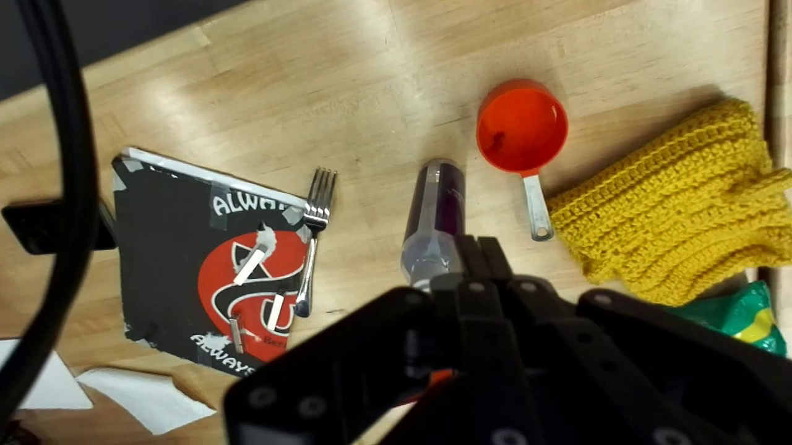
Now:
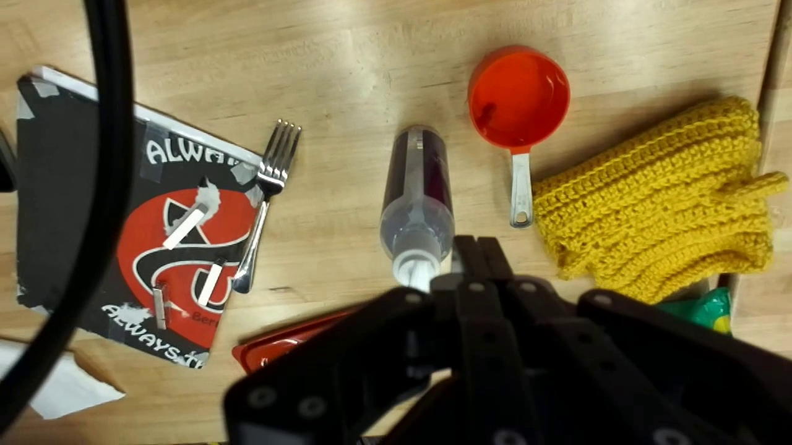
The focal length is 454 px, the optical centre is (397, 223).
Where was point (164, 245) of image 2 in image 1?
[235, 281]
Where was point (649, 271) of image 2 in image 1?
[677, 271]
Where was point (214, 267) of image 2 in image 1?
[277, 297]
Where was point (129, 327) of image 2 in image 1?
[213, 353]
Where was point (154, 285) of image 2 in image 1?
[231, 316]
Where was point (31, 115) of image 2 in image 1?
[123, 186]
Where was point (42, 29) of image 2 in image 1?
[126, 119]
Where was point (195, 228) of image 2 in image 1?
[259, 265]
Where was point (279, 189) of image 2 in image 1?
[324, 225]
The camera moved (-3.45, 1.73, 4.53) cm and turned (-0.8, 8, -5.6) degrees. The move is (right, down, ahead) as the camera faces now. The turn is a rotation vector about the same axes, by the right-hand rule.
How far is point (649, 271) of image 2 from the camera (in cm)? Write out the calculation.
Match in image 1: (677, 271)
Lens distortion: small
Corrected for the turn = (677, 271) rotated by (0.8, -8, 5.6) degrees = (591, 284)
Parallax in x = 591 - 649 = -58 px
Pixels from centre = 591 - 397 = 194 px
Depth = (focal length × move right - pixels from centre × move ahead) / parallax = (454 × (-3.45) - 194 × 4.53) / (-58) = (-1566.3 - 878.82) / (-58) = -2445.12 / (-58) = 42.2 cm
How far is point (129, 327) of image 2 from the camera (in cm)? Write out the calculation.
Match in image 1: (213, 353)
Lens distortion: small
Corrected for the turn = (213, 353) rotated by (0.8, -8, 5.6) degrees = (122, 332)
Parallax in x = 122 - 129 = -7 px, too small to triangulate
Depth ≈ 53.2 cm
